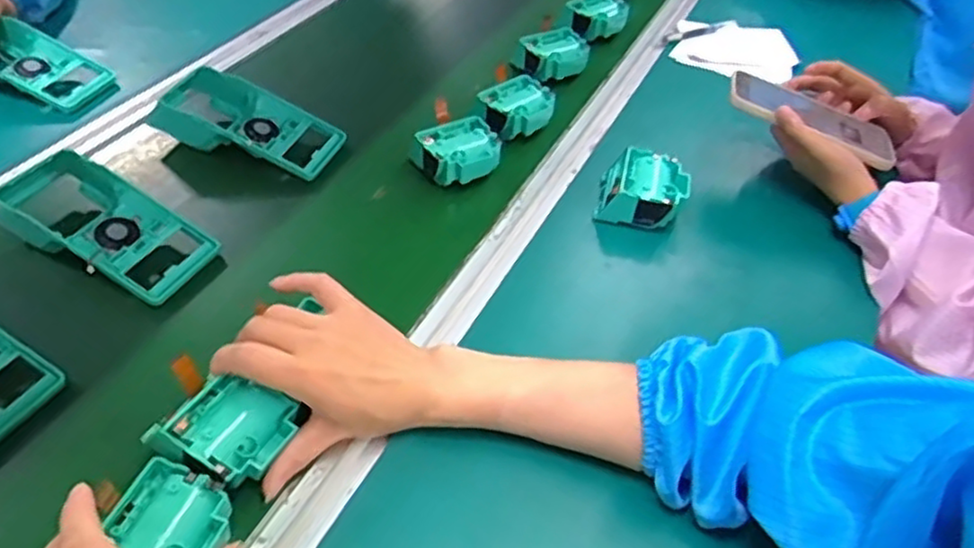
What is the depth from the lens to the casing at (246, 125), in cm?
74.4
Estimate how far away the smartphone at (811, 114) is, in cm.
69.8
